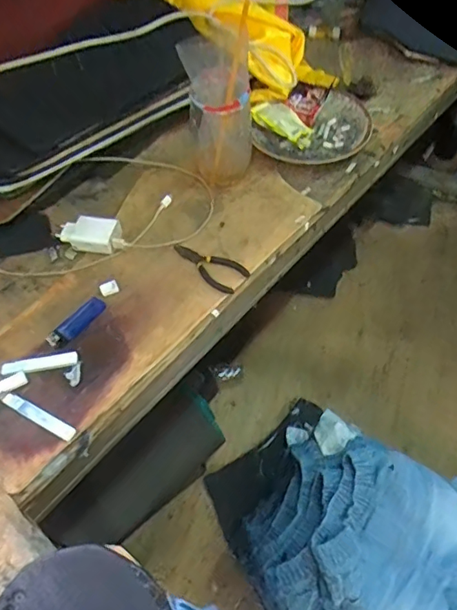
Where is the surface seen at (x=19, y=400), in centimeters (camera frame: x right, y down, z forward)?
(-23.1, 10.6, 57.5)

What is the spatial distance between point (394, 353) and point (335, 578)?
0.78 m

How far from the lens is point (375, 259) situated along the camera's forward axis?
5.527 ft

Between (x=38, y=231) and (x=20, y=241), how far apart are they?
2.8 centimetres

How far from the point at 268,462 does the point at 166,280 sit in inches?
31.74

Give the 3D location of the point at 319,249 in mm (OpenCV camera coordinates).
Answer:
(289, -176, 1582)

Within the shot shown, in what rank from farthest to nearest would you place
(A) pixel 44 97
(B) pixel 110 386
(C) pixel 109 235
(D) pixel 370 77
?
1. (D) pixel 370 77
2. (A) pixel 44 97
3. (C) pixel 109 235
4. (B) pixel 110 386

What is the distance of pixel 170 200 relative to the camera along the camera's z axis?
0.76 meters

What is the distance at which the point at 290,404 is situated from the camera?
1393mm

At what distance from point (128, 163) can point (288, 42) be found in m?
0.34

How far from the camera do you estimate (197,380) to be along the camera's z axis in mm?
1378

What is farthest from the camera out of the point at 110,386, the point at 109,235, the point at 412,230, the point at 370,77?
the point at 412,230

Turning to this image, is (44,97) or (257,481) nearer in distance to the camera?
(44,97)

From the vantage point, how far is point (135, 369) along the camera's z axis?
0.60 metres

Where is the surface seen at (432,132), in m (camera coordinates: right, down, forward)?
(0.764, -0.645, 1.858)

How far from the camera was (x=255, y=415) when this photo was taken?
4.460 feet

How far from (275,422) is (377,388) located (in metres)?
0.31

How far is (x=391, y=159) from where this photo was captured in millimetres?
887

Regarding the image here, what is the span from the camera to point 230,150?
2.444ft

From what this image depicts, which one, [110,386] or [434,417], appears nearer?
[110,386]

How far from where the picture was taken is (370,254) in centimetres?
169.5

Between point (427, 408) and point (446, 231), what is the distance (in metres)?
0.67

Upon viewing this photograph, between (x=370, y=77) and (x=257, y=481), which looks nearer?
(x=370, y=77)
